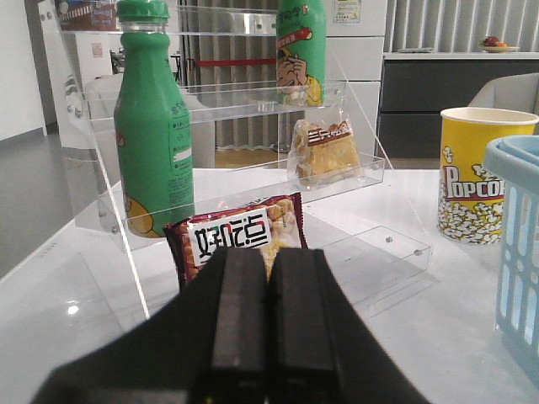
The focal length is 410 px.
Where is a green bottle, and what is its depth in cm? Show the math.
Position in the image: (152, 126)
Opposite edges: (113, 120), (190, 116)
Apparent span = √((190 − 113)² + (120 − 116)²) = 77 px
Actual span ≈ 6.5 cm
Distance = focal length × actual span ÷ apparent span = 410 × 6.5 ÷ 77 = 34.6 cm
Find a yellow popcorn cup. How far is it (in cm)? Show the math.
Position in the image: (476, 177)
Opposite edges: (479, 244), (490, 108)
Apparent span = √((490 − 479)² + (244 − 108)²) = 136 px
Actual span ≈ 19.7 cm
Distance = focal length × actual span ÷ apparent span = 410 × 19.7 ÷ 136 = 59.4 cm
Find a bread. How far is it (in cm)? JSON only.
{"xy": [324, 155], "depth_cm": 49.5}
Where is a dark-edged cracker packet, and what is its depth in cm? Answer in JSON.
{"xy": [240, 240], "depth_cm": 37.5}
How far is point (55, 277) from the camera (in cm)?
51.0
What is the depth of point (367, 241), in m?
0.600
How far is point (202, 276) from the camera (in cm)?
9.9
